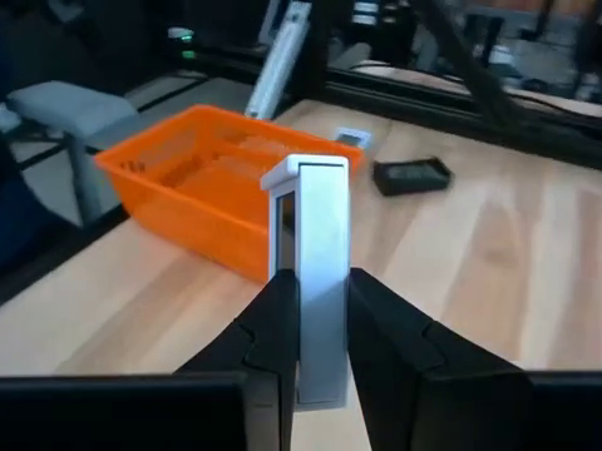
How far off is the point at (x=538, y=133) from whoever took this picture?
Options: 192 millimeters | 89 millimeters | 414 millimeters | 41 millimeters
414 millimeters
How far off is the point at (x=376, y=424) from whoever took this picture?
Options: 52 millimeters | 120 millimeters | 34 millimeters | 79 millimeters
79 millimeters
How far off is the point at (x=127, y=252) from whoever took this picture?
Options: 81 millimeters | 123 millimeters | 284 millimeters | 187 millimeters
284 millimeters
